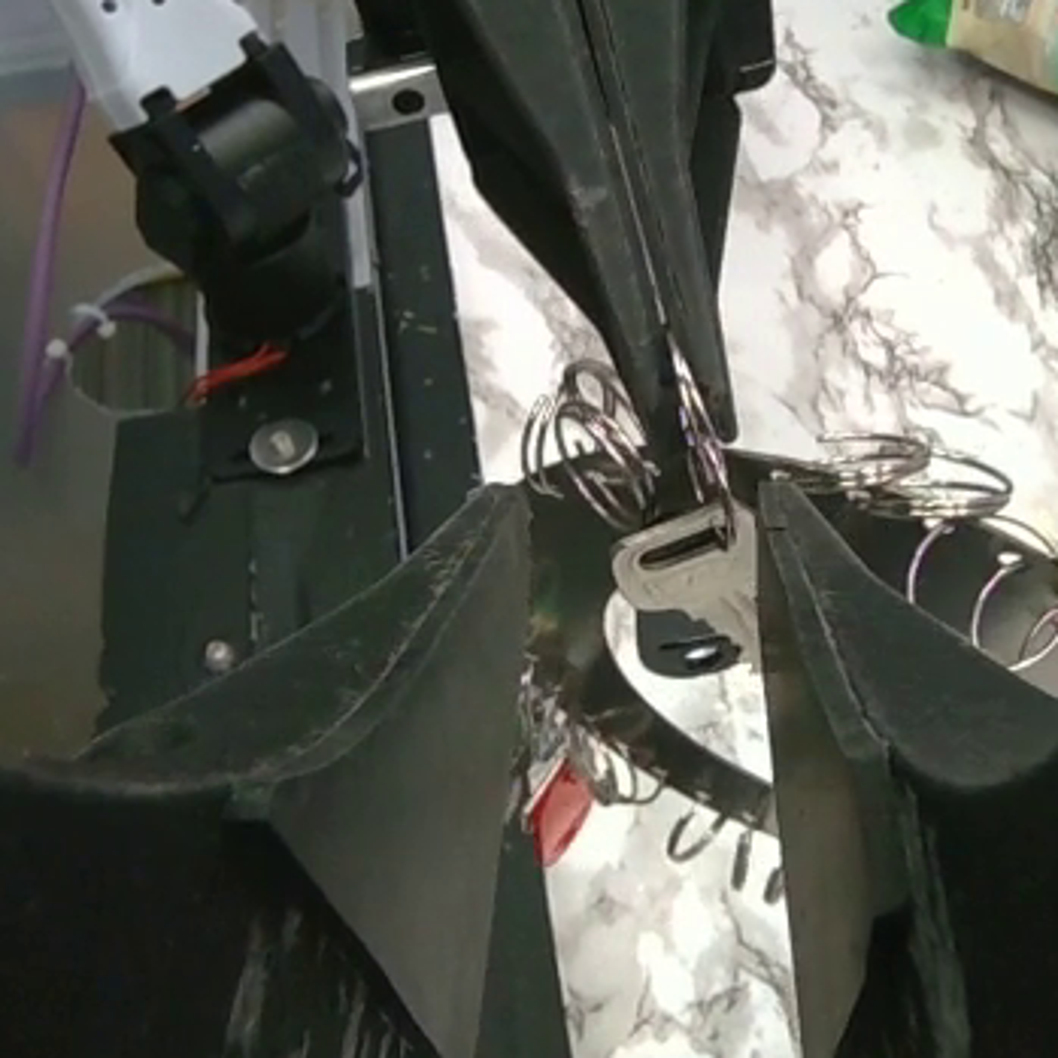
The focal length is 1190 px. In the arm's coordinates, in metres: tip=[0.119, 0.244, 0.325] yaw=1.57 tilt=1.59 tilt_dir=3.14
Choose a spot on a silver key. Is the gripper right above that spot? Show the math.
Silver key: at (689, 565)
Where the gripper would land: (675, 1048)
Error right in the picture ≈ 0.007 m
Error up in the picture ≈ 0.008 m
Picture right, in the arm's axes = (cos(yaw), sin(yaw)) = (cos(1.57), sin(1.57)) = (0.001, 1.000)
Picture up, in the arm's axes = (-sin(yaw), cos(yaw)) = (-1.000, 0.001)
Move = error right × picture right + error up × picture up = 0.007 × (0.001, 1.000) + 0.008 × (-1.000, 0.001) = (-0.008, 0.007) m
New position = tip + move = (0.119, 0.244) + (-0.008, 0.007) = (0.111, 0.251) m
Distance to move = √((-0.008)² + 0.007²) = 0.011 m
Lined up (within 0.02 m)? 0.011 < 0.02, so yes
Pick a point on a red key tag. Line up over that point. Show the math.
Red key tag: at (562, 807)
Where the gripper would land: (675, 1048)
Error right in the picture ≈ -0.041 m
Error up in the picture ≈ 0.079 m
Picture right, in the arm's axes = (cos(yaw), sin(yaw)) = (cos(1.57), sin(1.57)) = (0.001, 1.000)
Picture up, in the arm's axes = (-sin(yaw), cos(yaw)) = (-1.000, 0.001)
Move = error right × picture right + error up × picture up = -0.041 × (0.001, 1.000) + 0.079 × (-1.000, 0.001) = (-0.079, -0.041) m
New position = tip + move = (0.119, 0.244) + (-0.079, -0.041) = (0.040, 0.203) m
Distance to move = √((-0.079)² + (-0.041)²) = 0.089 m
Lined up already (within 0.02 m)? 0.089 ≥ 0.02, so no
